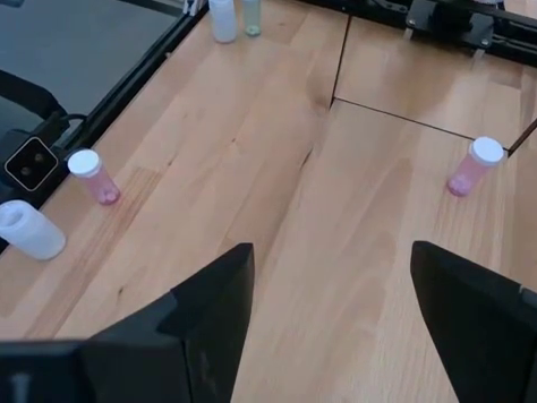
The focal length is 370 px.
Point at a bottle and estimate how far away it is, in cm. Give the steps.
Position in the image: (19, 223)
Edge pixels: (15, 246), (40, 212)
Apparent size = √((40 - 15)² + (246 - 212)²) = 42 px
Actual size ≈ 3.4 cm
Distance from the camera = focal length · actual size / apparent size = 370 · 3.4 / 42 = 30.0 cm
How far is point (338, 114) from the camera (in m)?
0.40
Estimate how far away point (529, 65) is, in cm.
54.3
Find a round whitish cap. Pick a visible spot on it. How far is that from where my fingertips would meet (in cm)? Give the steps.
Where the fingertips would meet: at (341, 259), depth ≈ 10.9 cm
Round whitish cap: at (485, 148), depth ≈ 31.2 cm
Ahead = object depth - fingertip depth = 31.2 - 10.9 = 20.3 cm
Right of the fingertips ≈ 14.4 cm
Down from the fingertips ≈ -6.0 cm
Distance = √(ahead² + right² + down²) = √(20.3² + 14.4² + (-6.0)²) = 25.6 cm
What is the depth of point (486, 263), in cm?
32.4
